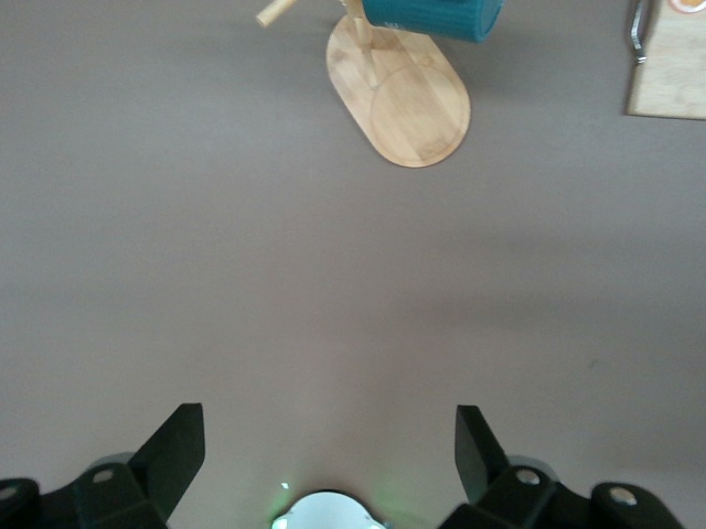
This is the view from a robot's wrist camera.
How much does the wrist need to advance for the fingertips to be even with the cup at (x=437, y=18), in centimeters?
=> 19.1 centimeters
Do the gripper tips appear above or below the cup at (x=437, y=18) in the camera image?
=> below
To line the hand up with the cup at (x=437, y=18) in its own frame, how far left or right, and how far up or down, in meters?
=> 0.073 meters right, then 0.244 meters up
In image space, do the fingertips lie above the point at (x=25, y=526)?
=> yes
